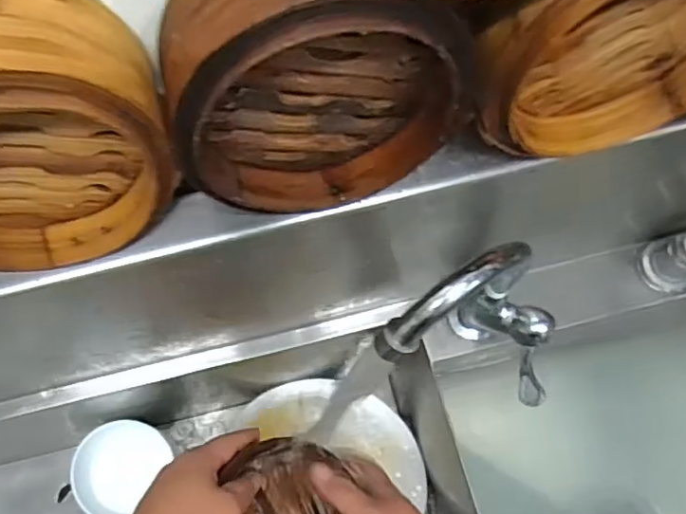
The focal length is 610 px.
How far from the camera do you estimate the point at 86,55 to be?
257 millimetres

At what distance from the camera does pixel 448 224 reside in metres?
0.528

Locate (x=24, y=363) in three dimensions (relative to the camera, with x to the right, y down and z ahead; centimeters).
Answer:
(-43.2, 14.4, 77.0)

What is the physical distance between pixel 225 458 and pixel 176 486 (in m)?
0.054

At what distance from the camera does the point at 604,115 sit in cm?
39.3

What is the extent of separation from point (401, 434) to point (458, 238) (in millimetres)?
258

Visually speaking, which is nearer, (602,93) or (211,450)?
(602,93)

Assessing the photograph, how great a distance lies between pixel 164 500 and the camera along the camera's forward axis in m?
0.401

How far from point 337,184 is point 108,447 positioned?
0.416 meters

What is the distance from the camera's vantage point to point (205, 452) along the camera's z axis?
45.6 cm

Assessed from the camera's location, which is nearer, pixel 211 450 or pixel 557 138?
pixel 557 138

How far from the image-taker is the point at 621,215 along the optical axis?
0.638 metres

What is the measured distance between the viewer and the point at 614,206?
25.19 inches

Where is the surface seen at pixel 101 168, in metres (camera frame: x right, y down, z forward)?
(-0.129, -0.045, 0.321)

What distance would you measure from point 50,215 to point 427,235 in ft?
1.039

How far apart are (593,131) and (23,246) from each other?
1.117 feet

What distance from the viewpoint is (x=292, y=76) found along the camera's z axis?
12.05 inches

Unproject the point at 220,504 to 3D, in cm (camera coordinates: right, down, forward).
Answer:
(-9.0, 18.1, 41.5)

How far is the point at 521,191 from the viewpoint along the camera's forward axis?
68.8cm

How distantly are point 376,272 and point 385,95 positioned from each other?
1.110 feet
